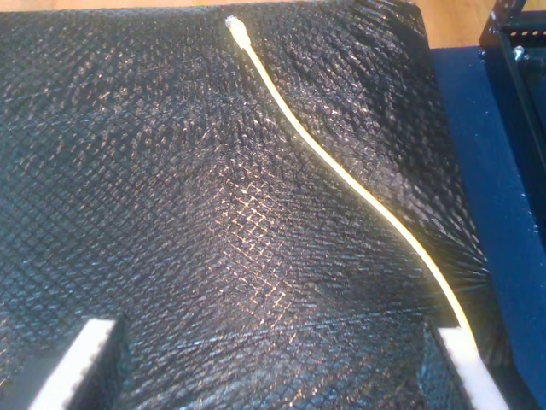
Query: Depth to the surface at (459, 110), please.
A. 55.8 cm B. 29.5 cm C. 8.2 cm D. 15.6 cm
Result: A.
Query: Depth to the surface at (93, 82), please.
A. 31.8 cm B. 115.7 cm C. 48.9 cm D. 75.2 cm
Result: C.
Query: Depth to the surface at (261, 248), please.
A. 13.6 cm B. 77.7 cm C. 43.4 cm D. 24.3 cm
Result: C.
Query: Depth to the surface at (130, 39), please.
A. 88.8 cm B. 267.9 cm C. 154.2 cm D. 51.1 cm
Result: D.
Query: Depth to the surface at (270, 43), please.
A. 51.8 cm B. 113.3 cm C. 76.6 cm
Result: A.
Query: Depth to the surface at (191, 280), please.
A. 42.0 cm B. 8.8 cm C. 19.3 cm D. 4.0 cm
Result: A.
